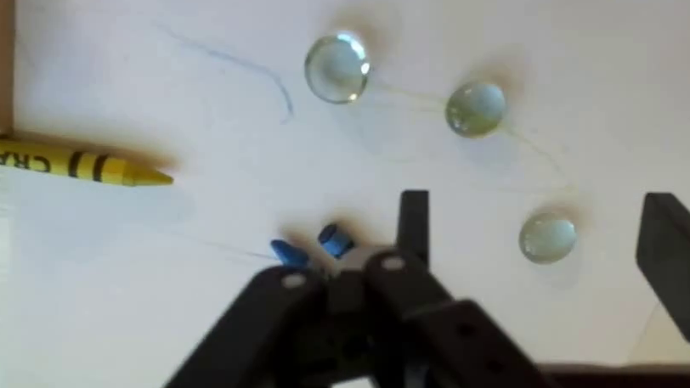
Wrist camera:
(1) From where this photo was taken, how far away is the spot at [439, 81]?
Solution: About 17.9 centimetres
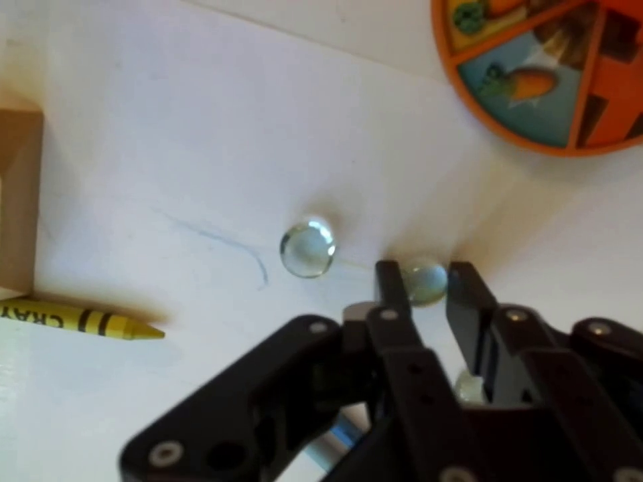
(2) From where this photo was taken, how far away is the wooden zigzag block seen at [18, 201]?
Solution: About 14.5 centimetres
